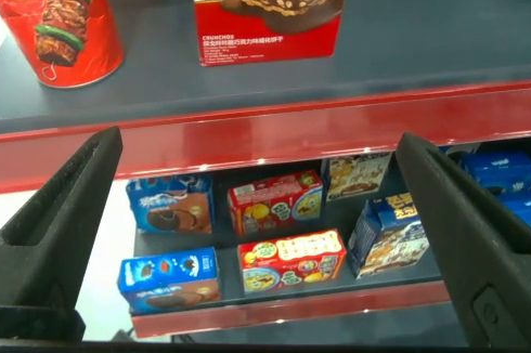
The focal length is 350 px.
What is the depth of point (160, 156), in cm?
23.9
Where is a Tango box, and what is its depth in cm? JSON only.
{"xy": [268, 4], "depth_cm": 22.4}
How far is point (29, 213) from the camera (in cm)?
8.6
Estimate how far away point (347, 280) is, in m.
0.54
